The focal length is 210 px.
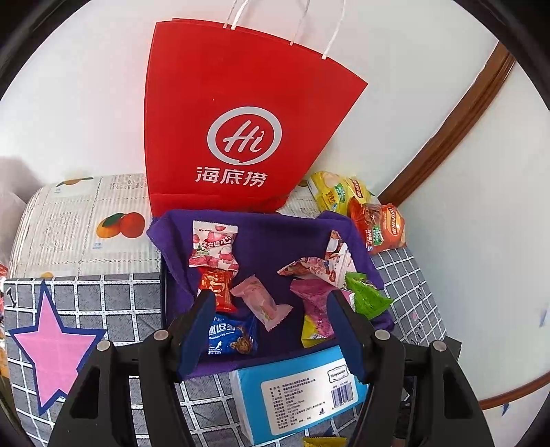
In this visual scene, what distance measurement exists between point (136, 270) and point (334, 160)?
0.451m

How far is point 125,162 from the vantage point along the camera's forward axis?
29.0 cm

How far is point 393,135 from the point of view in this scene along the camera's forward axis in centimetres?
41.7

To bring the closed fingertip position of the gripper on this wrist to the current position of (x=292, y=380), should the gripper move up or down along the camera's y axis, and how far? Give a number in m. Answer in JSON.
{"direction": "down", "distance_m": 0.107}

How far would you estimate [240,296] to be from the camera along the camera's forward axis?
0.261 metres

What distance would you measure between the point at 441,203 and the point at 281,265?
21.94 inches

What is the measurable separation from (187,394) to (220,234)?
215 millimetres

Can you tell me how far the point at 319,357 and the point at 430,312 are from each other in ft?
1.301

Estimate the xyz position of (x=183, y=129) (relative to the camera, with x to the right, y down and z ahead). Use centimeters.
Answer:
(-8.9, -11.1, 18.2)

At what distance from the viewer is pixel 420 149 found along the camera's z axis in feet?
1.593

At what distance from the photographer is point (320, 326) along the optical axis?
24.9cm

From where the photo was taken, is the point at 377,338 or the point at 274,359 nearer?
the point at 377,338

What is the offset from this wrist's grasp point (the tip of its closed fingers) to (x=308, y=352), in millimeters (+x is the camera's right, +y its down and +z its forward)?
(41, 91, 76)

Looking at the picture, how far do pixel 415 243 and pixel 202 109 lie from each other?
0.707 m

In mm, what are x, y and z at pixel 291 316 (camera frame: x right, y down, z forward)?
(28, 108, 276)

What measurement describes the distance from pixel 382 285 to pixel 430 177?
0.458 metres

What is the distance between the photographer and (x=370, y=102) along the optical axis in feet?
1.057

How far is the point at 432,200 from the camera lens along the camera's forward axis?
1.688 feet

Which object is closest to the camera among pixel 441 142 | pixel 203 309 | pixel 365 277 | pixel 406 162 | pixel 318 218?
pixel 203 309

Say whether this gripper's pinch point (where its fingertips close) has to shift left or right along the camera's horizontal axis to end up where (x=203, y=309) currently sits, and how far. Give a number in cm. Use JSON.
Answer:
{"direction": "left", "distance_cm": 3.3}

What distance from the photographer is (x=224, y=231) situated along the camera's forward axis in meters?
0.301

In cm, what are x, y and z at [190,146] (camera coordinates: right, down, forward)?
(-8.9, -10.1, 20.5)

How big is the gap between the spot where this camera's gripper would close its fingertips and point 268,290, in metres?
0.161

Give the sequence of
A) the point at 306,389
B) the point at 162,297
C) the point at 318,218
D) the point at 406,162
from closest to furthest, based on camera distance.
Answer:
the point at 306,389 < the point at 162,297 < the point at 318,218 < the point at 406,162

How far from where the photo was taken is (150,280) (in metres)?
0.235

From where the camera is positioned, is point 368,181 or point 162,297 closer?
point 162,297

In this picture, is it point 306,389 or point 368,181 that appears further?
point 368,181
